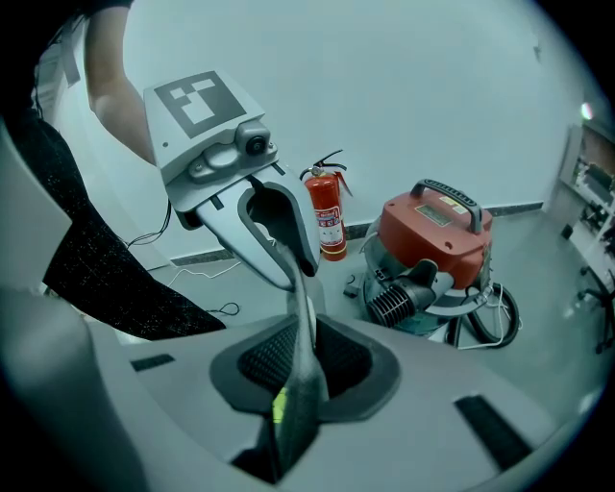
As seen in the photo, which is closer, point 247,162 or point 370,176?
point 247,162

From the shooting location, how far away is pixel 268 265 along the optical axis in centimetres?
10.4

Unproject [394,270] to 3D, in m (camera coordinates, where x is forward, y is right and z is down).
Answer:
(0.239, 0.159, 0.049)

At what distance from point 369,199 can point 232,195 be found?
65.8 centimetres

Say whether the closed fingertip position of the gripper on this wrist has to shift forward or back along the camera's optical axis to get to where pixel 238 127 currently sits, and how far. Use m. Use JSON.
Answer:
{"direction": "back", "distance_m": 0.020}

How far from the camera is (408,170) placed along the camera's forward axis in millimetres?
521

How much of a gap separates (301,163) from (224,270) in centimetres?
77.9

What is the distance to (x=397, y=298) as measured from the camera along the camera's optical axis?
0.171 metres

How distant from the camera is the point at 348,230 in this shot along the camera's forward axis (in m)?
0.757

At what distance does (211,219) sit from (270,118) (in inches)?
22.06

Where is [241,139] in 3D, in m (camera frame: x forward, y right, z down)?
(0.089, -0.050, -0.078)

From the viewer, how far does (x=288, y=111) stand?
410 millimetres

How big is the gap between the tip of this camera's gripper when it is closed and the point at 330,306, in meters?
0.509

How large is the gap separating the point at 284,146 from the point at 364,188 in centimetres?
38.3

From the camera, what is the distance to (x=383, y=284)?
255mm

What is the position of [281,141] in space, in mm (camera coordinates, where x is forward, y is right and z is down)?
(483, -104, -395)

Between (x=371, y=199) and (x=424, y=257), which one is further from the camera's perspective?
(x=371, y=199)

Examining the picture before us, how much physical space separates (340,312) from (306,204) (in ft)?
1.690

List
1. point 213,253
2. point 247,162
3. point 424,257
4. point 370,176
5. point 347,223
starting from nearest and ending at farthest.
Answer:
point 247,162 < point 424,257 < point 370,176 < point 347,223 < point 213,253

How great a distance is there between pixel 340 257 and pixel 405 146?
583 millimetres

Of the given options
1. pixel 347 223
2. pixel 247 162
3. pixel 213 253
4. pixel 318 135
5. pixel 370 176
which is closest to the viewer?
pixel 247 162

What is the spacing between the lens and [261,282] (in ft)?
2.369

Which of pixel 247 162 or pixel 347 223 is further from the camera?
pixel 347 223

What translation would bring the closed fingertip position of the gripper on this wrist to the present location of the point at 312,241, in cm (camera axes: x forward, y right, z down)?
(2.8, 1.1, -5.5)

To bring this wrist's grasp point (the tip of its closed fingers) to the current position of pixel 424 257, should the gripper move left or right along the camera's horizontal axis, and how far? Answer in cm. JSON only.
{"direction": "right", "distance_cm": 17.5}

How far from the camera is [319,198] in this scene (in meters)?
0.509

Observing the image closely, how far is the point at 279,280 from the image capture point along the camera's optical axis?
0.106m
